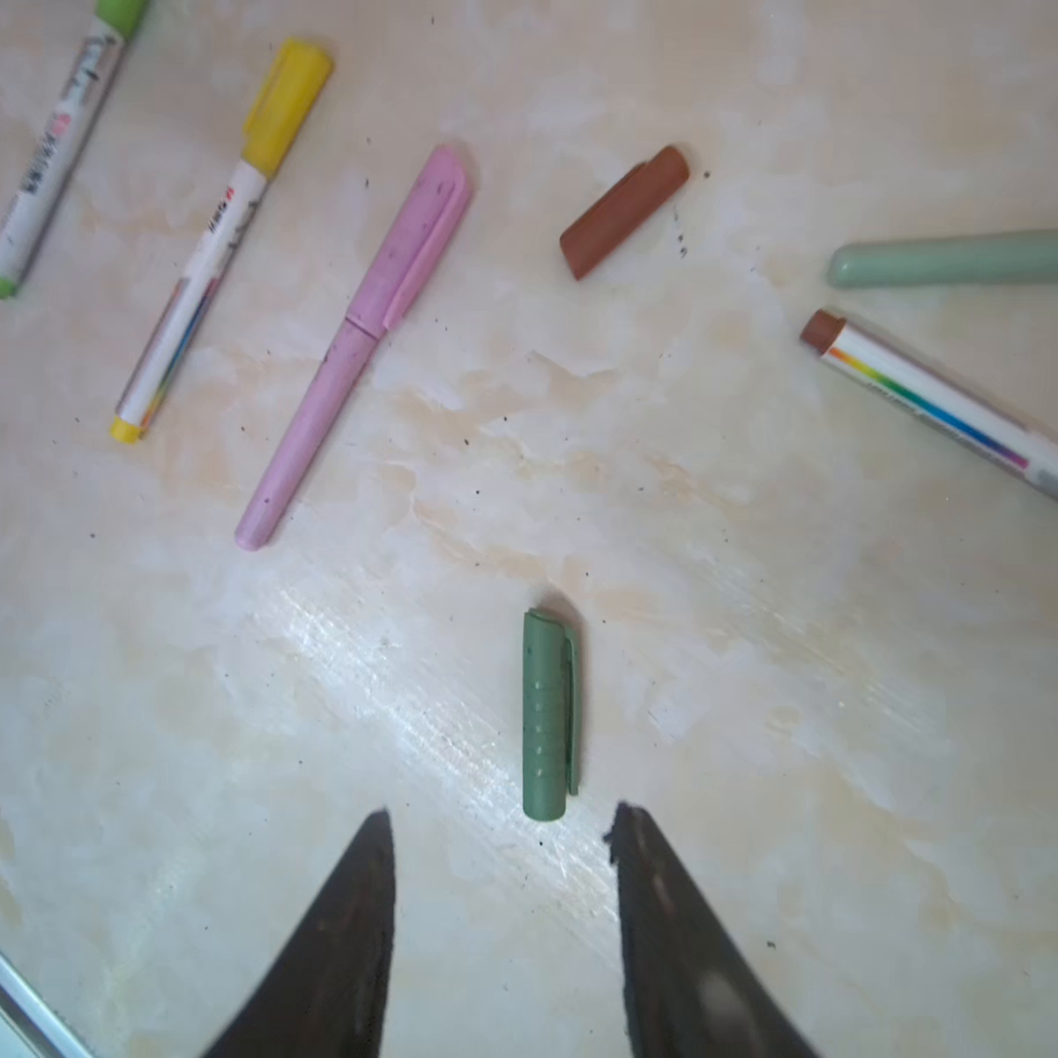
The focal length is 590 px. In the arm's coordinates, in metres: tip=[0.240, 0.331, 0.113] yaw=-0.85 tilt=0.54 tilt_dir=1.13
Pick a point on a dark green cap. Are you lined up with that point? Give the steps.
Dark green cap: at (550, 641)
Spot straight below the gripper: (562, 693)
Gap right in the image: about -0.003 m
Gap up in the image: about 0.015 m
Image right, in the arm's axes = (cos(yaw), sin(yaw)) = (cos(-0.85), sin(-0.85)) = (0.660, -0.751)
Image up, in the arm's axes = (-sin(yaw), cos(yaw)) = (0.751, 0.660)
Move = gap right * image right + gap up * image up = -0.003 * (0.660, -0.751) + 0.015 * (0.751, 0.660) = (0.009, 0.012) m
Goal = tip + move = (0.240, 0.331) + (0.009, 0.012) = (0.249, 0.343) m
Distance to move = sqrt(0.009^2 + 0.012^2) = 0.015 m
Lined up (within 0.02 m)? 0.015 < 0.02, so yes
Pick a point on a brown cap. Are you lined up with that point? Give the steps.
Brown cap: at (656, 178)
Spot straight below the gripper: (562, 693)
Gap right in the image: about 0.028 m
Gap up in the image: about 0.139 m
Image right, in the arm's axes = (cos(yaw), sin(yaw)) = (cos(-0.85), sin(-0.85)) = (0.660, -0.751)
Image up, in the arm's axes = (-sin(yaw), cos(yaw)) = (0.751, 0.660)
Move = gap right * image right + gap up * image up = 0.028 * (0.660, -0.751) + 0.139 * (0.751, 0.660) = (0.123, 0.071) m
Goal = tip + move = (0.240, 0.331) + (0.123, 0.071) = (0.363, 0.402) m
Distance to move = sqrt(0.123^2 + 0.071^2) = 0.142 m
Lined up (within 0.02 m)? 0.142 >= 0.02, so no
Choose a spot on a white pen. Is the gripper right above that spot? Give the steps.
White pen: at (1026, 453)
Spot straight below the gripper: (562, 693)
Gap right in the image: about 0.120 m
Gap up in the image: about 0.064 m
Image right, in the arm's axes = (cos(yaw), sin(yaw)) = (cos(-0.85), sin(-0.85)) = (0.660, -0.751)
Image up, in the arm's axes = (-sin(yaw), cos(yaw)) = (0.751, 0.660)
Move = gap right * image right + gap up * image up = 0.120 * (0.660, -0.751) + 0.064 * (0.751, 0.660) = (0.127, -0.048) m
Goal = tip + move = (0.240, 0.331) + (0.127, -0.048) = (0.367, 0.283) m
Distance to move = sqrt(0.127^2 + (-0.048)^2) = 0.136 m
Lined up (within 0.02 m)? 0.136 >= 0.02, so no
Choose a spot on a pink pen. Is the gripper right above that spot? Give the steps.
Pink pen: at (433, 211)
Spot straight below the gripper: (562, 693)
Gap right in the image: about -0.039 m
Gap up in the image: about 0.136 m
Image right, in the arm's axes = (cos(yaw), sin(yaw)) = (cos(-0.85), sin(-0.85)) = (0.660, -0.751)
Image up, in the arm's axes = (-sin(yaw), cos(yaw)) = (0.751, 0.660)
Move = gap right * image right + gap up * image up = -0.039 * (0.660, -0.751) + 0.136 * (0.751, 0.660) = (0.076, 0.119) m
Goal = tip + move = (0.240, 0.331) + (0.076, 0.119) = (0.316, 0.450) m
Distance to move = sqrt(0.076^2 + 0.119^2) = 0.141 m
Lined up (within 0.02 m)? 0.141 >= 0.02, so no
